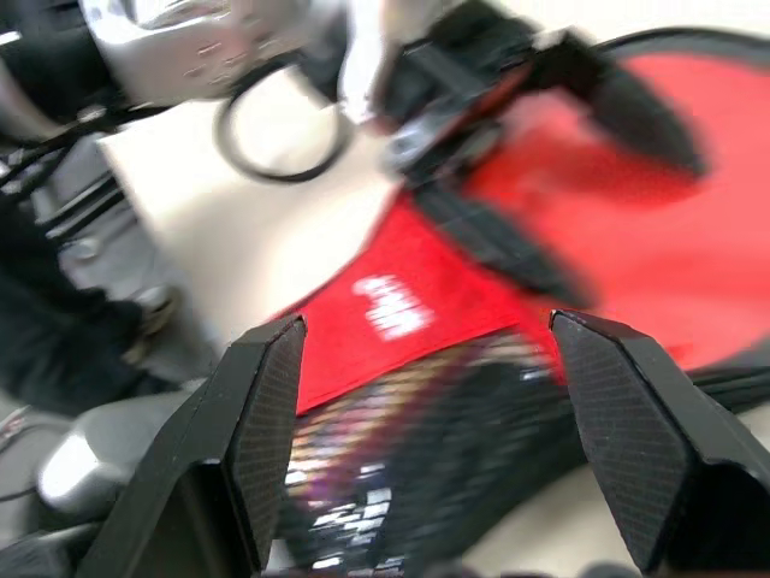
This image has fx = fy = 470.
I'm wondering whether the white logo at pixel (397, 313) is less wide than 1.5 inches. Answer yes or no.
yes
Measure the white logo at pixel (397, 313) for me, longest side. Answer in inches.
1.3 inches
